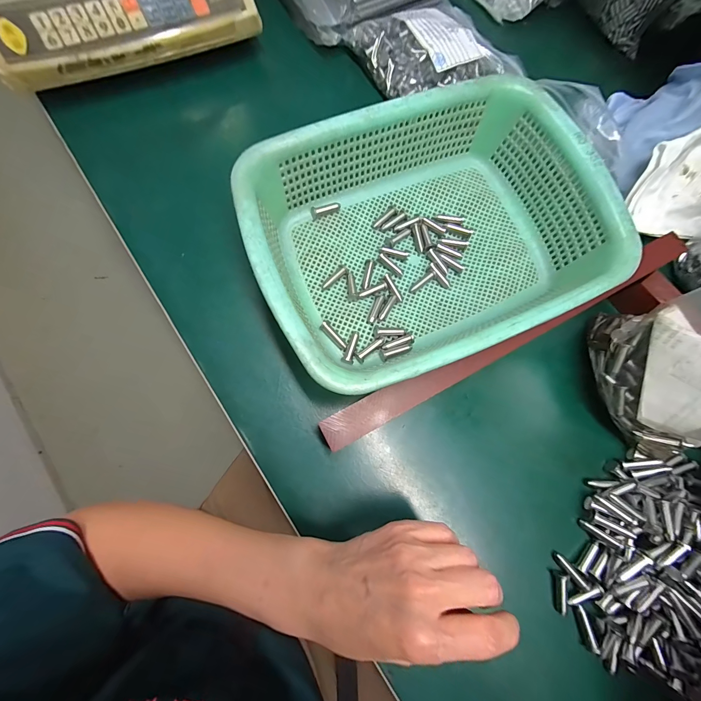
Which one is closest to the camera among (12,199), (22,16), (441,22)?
(22,16)

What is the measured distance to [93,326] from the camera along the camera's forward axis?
1263 millimetres

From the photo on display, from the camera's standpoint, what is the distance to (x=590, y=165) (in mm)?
266

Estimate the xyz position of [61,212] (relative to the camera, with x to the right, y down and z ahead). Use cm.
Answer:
(-100.6, -48.2, 108.1)

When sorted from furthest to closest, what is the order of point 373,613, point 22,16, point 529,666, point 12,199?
point 12,199, point 22,16, point 529,666, point 373,613

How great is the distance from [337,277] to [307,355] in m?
0.12

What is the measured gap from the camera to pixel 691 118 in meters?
0.29

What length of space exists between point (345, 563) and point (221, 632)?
0.21 m

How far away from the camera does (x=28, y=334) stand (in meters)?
1.13

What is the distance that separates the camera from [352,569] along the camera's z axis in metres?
0.19

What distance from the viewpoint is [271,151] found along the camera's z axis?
0.812 ft

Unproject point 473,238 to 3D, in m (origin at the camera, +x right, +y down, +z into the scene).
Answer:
(0.133, -0.120, 0.335)

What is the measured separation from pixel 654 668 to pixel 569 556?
0.273 feet

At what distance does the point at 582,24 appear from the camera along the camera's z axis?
42.5 cm

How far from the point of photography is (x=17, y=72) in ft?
0.95

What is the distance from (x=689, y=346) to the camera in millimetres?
234

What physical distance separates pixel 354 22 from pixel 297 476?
0.50 m

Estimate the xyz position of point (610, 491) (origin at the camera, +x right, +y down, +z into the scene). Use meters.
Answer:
(0.227, 0.123, 0.271)

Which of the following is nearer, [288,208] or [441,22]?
[288,208]

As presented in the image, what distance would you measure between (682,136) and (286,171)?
0.37 m

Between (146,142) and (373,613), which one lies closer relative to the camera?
(373,613)

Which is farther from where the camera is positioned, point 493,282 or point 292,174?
point 493,282

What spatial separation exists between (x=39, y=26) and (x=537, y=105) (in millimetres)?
458
